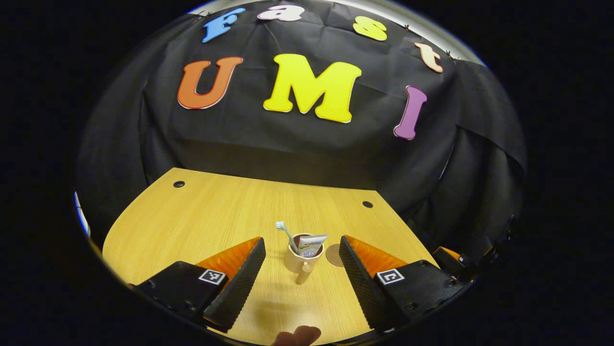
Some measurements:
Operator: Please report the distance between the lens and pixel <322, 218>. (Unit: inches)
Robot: The camera is 20.0 inches from pixel <322, 218>.
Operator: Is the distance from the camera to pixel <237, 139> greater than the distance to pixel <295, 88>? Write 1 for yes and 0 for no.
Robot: 1
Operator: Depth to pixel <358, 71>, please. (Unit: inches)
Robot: Its depth is about 18.2 inches.
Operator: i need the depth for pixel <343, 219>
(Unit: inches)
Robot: Maybe 20.5 inches.
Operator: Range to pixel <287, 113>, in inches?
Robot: Roughly 21.6 inches from the viewpoint.
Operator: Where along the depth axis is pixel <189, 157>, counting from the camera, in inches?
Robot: Pixel <189, 157> sits about 22.5 inches away.
